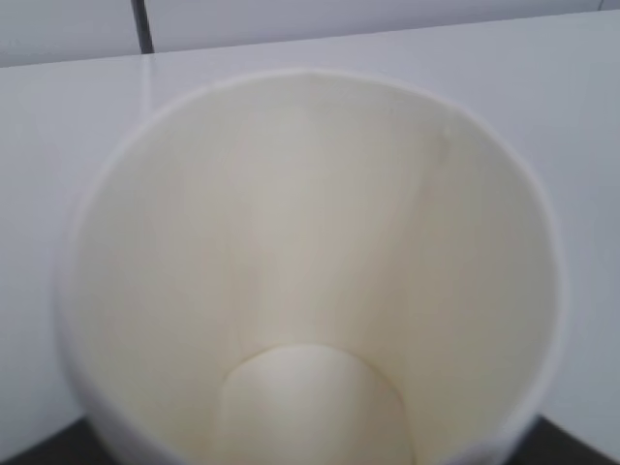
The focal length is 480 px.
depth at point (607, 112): 26.1 cm
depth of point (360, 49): 32.6 cm
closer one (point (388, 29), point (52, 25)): point (52, 25)
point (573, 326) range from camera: 14.8 cm
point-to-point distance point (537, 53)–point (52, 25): 31.4 cm
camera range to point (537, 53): 32.7 cm
